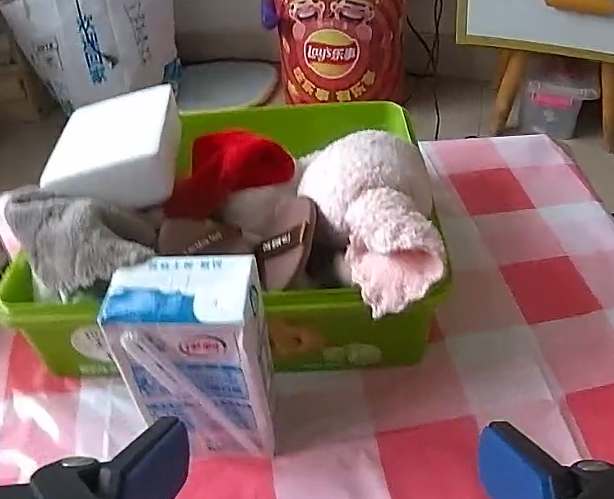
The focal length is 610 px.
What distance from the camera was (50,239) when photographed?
0.274 metres

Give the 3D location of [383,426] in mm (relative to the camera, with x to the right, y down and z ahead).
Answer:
(39, 92, 309)

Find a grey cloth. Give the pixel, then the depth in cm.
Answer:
(72, 236), 26.7 cm

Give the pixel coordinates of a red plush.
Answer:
(237, 162)

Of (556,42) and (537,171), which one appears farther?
(556,42)

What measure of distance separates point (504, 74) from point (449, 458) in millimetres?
877

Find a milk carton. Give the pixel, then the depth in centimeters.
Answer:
[196,352], 25.0 centimeters

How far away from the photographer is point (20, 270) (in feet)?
1.103

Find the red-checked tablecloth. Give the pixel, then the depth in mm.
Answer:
(566, 343), 341 mm

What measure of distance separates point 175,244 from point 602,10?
838 millimetres

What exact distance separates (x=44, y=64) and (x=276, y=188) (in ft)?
3.280

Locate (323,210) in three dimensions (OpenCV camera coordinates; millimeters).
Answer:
(8, -19, 299)

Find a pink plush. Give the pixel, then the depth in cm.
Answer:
(377, 203), 27.8 cm

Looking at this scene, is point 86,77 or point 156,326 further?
point 86,77

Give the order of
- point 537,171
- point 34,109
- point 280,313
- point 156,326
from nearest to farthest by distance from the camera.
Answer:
point 156,326, point 280,313, point 537,171, point 34,109

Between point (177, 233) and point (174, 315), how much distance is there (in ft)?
0.264

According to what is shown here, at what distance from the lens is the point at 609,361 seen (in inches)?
12.87

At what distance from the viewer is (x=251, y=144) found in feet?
1.070

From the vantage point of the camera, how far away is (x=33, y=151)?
3.922 ft

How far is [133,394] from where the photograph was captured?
27.0cm

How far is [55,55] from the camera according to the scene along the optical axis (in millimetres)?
1100

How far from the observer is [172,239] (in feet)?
1.000

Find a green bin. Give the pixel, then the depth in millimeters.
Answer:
(352, 331), 315 millimeters
